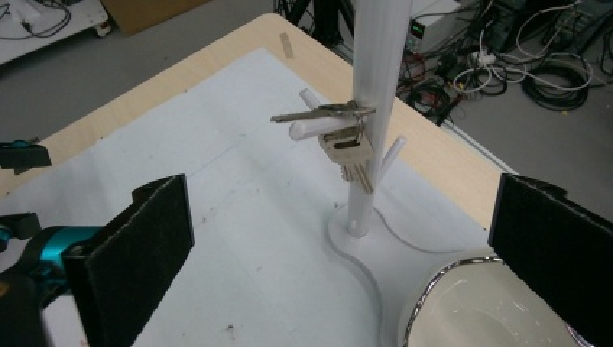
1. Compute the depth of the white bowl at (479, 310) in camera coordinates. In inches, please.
About 9.9 in.
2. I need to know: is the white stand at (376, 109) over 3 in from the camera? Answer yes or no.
yes
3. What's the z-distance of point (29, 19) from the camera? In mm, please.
The camera is 1600 mm from point (29, 19).
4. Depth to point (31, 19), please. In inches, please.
I'd estimate 63.1 in.
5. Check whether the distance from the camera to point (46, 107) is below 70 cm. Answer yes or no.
no
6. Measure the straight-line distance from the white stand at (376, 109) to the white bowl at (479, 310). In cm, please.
~20.7 cm
